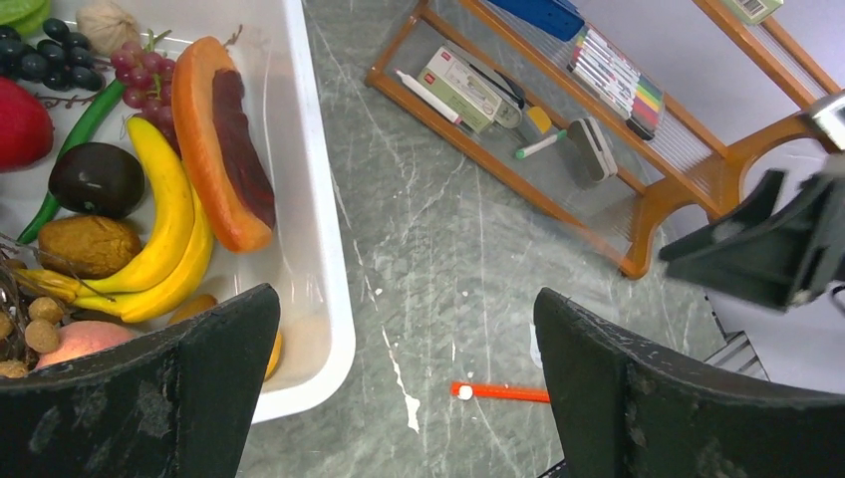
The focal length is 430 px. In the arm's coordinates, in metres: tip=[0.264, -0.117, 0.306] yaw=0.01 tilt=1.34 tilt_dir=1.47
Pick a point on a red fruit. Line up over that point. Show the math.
Red fruit: at (25, 117)
Going straight down, the gripper lands at: (285, 370)
Error right in the image ≈ -0.217 m
Error up in the image ≈ 0.171 m
Image right, in the arm's axes = (cos(yaw), sin(yaw)) = (cos(0.01), sin(0.01)) = (1.000, 0.010)
Image up, in the arm's axes = (-sin(yaw), cos(yaw)) = (-0.010, 1.000)
Move = error right × image right + error up × image up = -0.217 × (1.000, 0.010) + 0.171 × (-0.010, 1.000) = (-0.219, 0.169) m
New position = tip + move = (0.264, -0.117) + (-0.219, 0.169) = (0.045, 0.052) m
Distance to move = √((-0.219)² + 0.169²) = 0.277 m
Lined up to begin with (within 0.02 m)? 0.277 ≥ 0.02, so no
